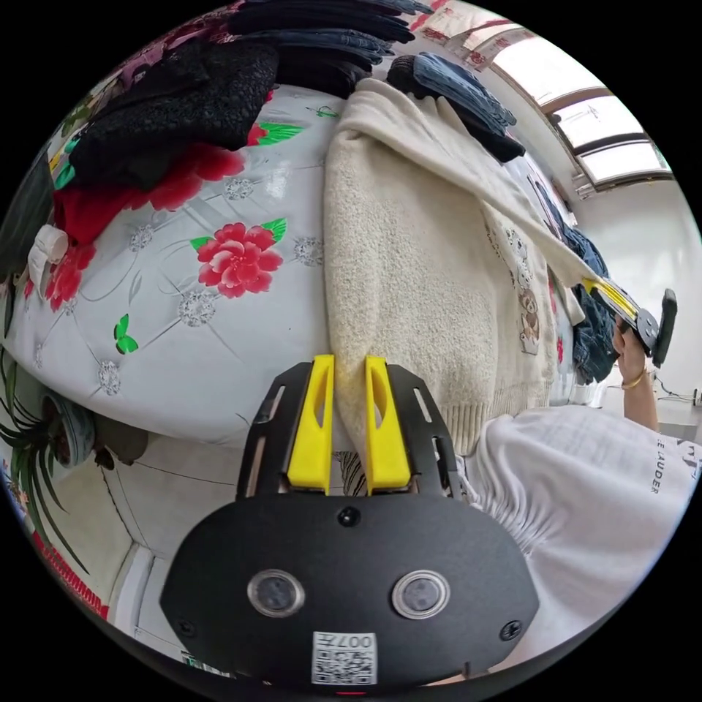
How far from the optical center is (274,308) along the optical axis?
0.524ft

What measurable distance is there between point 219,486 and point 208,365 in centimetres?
105.8

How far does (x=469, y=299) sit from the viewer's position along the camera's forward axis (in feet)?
0.713

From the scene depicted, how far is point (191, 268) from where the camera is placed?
134 mm

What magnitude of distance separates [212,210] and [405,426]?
237mm

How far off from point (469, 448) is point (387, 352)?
0.162 meters

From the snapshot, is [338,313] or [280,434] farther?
[338,313]

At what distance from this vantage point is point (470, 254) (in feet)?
0.736

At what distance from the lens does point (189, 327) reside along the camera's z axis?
0.133 meters

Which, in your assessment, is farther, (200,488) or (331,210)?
(200,488)

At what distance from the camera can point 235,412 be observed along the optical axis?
0.484 feet

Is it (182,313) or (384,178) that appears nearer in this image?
(182,313)

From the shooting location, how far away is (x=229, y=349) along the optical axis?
14.5 cm

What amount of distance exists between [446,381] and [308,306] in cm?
15.8

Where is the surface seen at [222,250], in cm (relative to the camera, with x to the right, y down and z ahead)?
(-11.6, -9.3, 14.5)

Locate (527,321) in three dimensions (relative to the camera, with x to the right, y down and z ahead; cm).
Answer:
(31.0, -6.2, 28.7)

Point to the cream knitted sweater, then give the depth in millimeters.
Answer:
(409,278), 197 millimeters

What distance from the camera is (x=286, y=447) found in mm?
68
